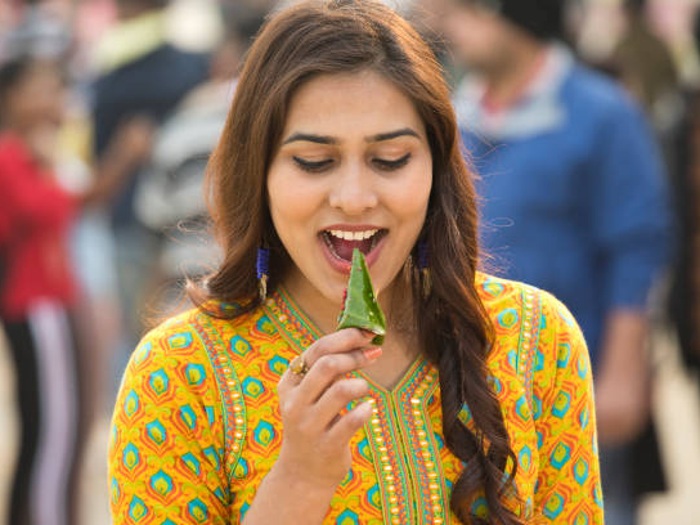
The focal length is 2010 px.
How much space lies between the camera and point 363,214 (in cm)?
336

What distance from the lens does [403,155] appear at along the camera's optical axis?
11.2 ft

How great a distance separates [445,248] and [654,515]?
7.00m

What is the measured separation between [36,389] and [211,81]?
3.57 m

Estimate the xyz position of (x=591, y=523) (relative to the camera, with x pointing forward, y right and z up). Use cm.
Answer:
(358, 43, -47)

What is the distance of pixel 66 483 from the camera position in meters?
8.83

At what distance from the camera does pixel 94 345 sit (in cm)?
899

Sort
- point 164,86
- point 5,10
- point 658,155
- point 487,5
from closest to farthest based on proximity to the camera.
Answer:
point 487,5 < point 658,155 < point 164,86 < point 5,10

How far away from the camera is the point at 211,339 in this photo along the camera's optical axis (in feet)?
11.6

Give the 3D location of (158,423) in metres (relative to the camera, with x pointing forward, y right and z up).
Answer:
(3.36, -0.32, -0.27)

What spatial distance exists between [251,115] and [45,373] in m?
5.32

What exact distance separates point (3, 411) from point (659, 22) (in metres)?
10.4

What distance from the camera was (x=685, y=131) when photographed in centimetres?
811

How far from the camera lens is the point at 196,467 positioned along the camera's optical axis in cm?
338

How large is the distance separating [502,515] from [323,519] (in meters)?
0.32

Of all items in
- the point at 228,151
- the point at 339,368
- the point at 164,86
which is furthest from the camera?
the point at 164,86

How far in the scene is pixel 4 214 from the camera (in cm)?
892

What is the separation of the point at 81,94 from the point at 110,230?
22.8 ft

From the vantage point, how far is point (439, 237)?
3.68 metres

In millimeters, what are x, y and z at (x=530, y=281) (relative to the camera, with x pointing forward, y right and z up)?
(6919, 623, -64)

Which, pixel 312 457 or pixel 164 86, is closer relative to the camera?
pixel 312 457

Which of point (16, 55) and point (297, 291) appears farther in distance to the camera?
point (16, 55)

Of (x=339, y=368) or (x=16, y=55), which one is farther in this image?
(x=16, y=55)
